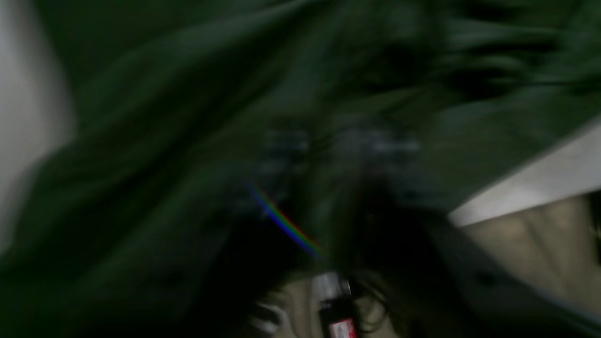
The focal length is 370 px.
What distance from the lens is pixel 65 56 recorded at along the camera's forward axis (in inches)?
6.55

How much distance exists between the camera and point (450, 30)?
18.9 centimetres

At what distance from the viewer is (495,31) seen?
0.199m

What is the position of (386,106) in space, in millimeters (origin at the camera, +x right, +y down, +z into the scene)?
(42, -31, 176)

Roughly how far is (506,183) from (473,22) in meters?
0.104

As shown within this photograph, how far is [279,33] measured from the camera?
15.8 cm

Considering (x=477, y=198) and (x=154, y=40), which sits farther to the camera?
(x=477, y=198)

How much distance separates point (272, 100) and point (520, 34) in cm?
15.9

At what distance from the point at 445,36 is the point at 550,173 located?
12.6cm

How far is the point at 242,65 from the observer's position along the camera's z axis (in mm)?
156

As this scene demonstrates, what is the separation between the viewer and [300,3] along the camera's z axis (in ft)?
0.524

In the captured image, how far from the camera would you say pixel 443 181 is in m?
0.198

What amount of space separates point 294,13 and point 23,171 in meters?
0.140

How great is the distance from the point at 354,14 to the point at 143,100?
9.9 centimetres

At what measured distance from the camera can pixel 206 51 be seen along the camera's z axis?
0.150 meters

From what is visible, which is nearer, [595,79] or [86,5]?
[86,5]

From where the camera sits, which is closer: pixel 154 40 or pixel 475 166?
pixel 154 40

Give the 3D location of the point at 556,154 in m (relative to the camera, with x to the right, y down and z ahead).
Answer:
(0.173, -0.010, 0.232)

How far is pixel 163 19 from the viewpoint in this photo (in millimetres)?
157

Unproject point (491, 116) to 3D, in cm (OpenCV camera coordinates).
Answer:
(10.7, -3.0, 19.6)

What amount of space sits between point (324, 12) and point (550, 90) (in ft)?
0.481
